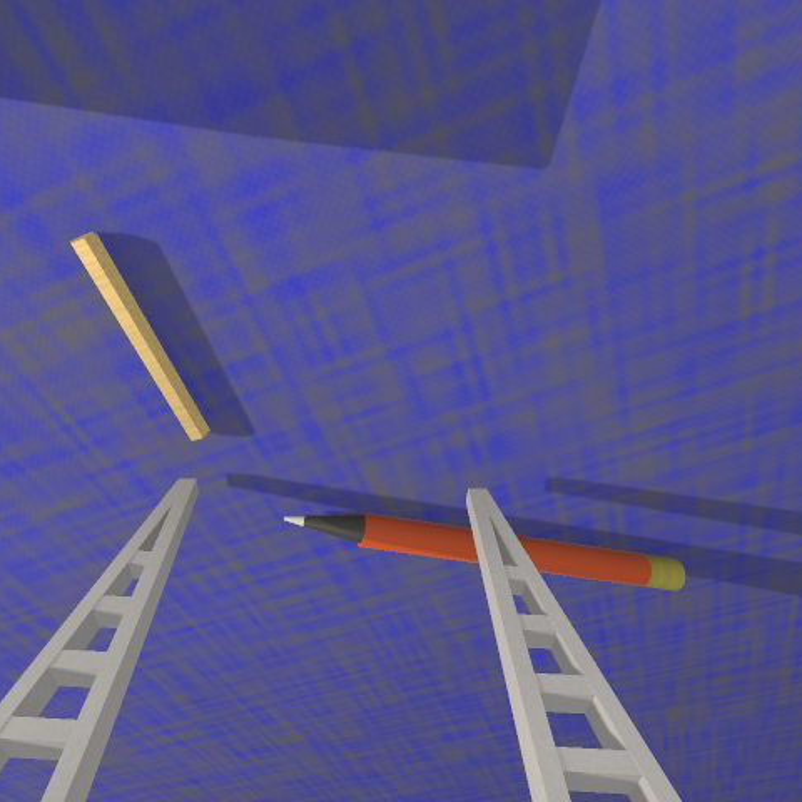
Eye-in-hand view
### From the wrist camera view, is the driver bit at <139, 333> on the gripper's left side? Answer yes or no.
yes

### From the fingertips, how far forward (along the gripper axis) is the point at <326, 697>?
0.8 cm

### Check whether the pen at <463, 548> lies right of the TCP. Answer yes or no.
yes

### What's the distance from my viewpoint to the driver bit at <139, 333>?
11.1 cm

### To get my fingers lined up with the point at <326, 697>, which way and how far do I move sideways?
0.2 cm to the left

